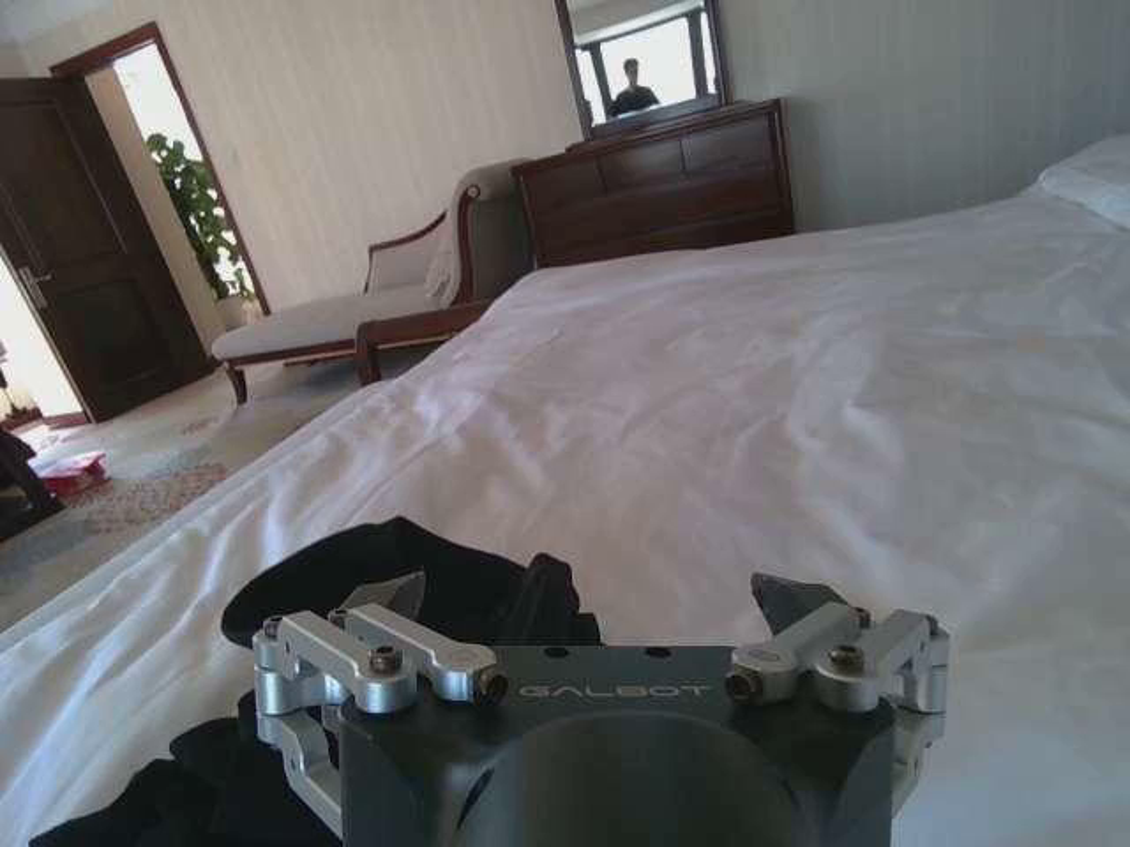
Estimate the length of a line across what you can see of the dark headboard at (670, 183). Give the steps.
Real size ~ 112.7 cm
Edge pixels: (525, 205), (786, 166)
Size in pixels = sqrt((786 - 525)**2 + (205 - 166)**2) = 264 px
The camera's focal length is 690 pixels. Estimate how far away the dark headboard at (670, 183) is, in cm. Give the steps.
Distance = focal length * real size / size in pixels = 690 * 112.7 / 264 = 294.6 cm
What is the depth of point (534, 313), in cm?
130.0
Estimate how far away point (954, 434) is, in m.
0.546
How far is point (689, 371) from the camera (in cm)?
81.2
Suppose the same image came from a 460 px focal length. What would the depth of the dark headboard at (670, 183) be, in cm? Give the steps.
Distance = focal length * real size / size in pixels = 460 * 112.7 / 264 = 196.4 cm
